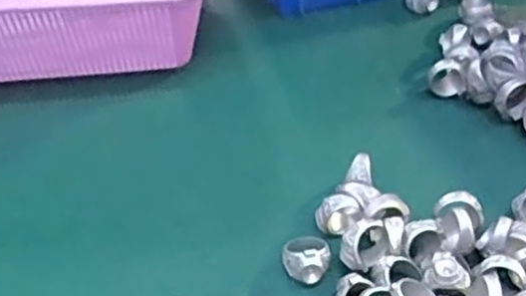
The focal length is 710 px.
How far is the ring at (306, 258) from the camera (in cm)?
38.9
